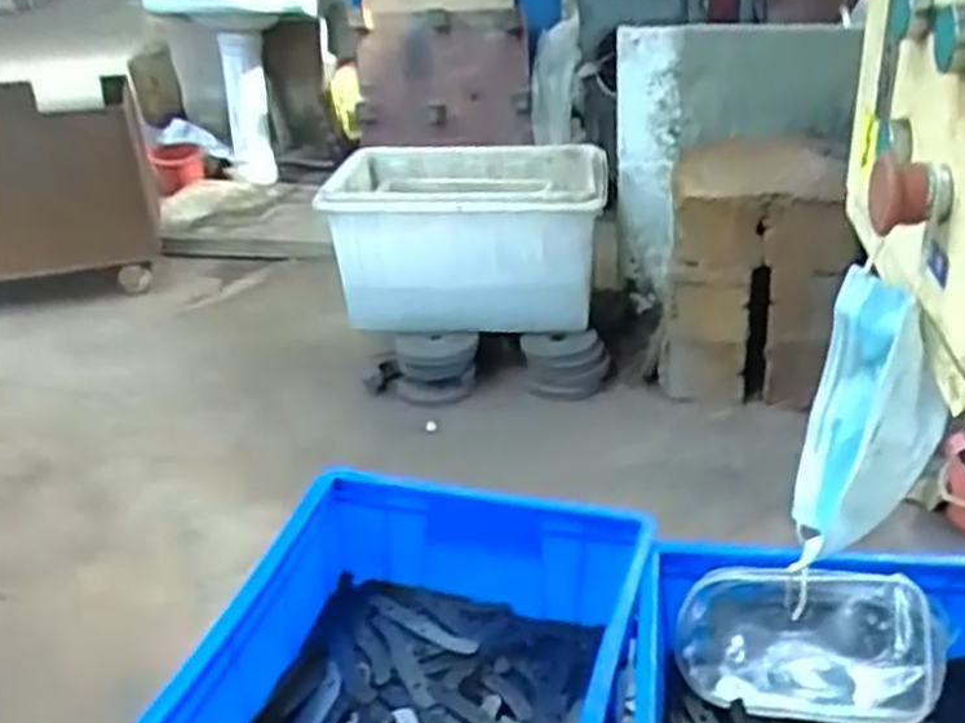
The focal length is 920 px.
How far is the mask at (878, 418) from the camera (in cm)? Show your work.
Edge pixels: (867, 264), (796, 569)
Actual size ≈ 17.1 cm
Size in pixels = √((867 − 796)² + (569 − 264)²) = 313 px
Distance = focal length × actual size ÷ size in pixels = 920 × 17.1 ÷ 313 = 50.3 cm
